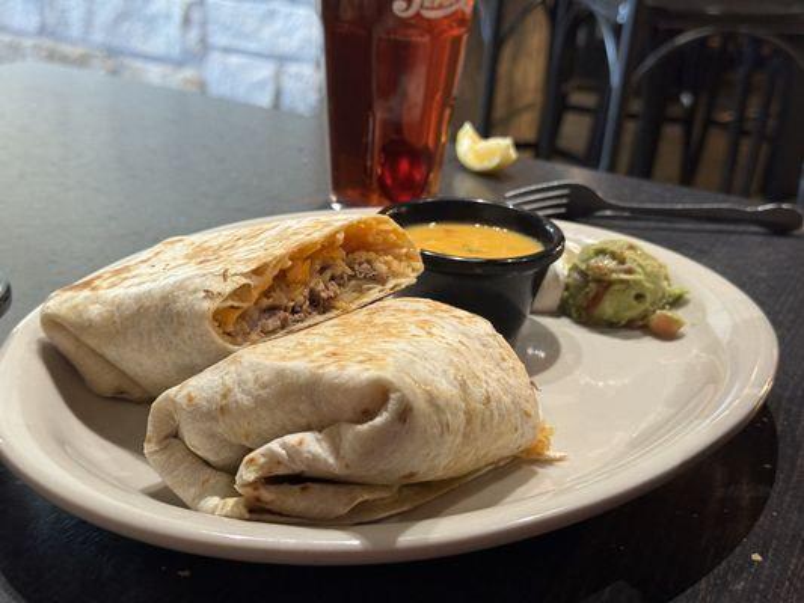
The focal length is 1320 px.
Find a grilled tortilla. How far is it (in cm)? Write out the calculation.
Location: (347, 416)
Edge pixels: (148, 456), (528, 380)
Size in pixels = sqrt((528 - 148)^2 + (456 - 380)^2) = 388 px
Real size: about 11.9 cm
Depth = focal length * real size / size in pixels = 1320 * 11.9 / 388 = 40.5 cm
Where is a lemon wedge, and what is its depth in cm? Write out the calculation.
Location: (484, 151)
Edge pixels: (456, 142), (515, 160)
Size in pixels = sqrt((515 - 456)^2 + (160 - 142)^2) = 62 px
Real size: about 3.5 cm
Depth = focal length * real size / size in pixels = 1320 * 3.5 / 62 = 74.5 cm
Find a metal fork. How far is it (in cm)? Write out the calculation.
Location: (593, 205)
Edge pixels: (506, 196), (801, 220)
Size in pixels = sqrt((801 - 506)^2 + (220 - 196)^2) = 296 px
Real size: about 15.1 cm
Depth = focal length * real size / size in pixels = 1320 * 15.1 / 296 = 67.3 cm
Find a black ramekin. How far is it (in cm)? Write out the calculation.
Location: (483, 275)
Edge pixels: (382, 210), (537, 290)
Size in pixels = sqrt((537 - 382)^2 + (290 - 210)^2) = 174 px
Real size: about 7.0 cm
Depth = focal length * real size / size in pixels = 1320 * 7.0 / 174 = 53.1 cm
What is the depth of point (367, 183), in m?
0.663
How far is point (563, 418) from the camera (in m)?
0.483
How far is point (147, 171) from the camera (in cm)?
72.2
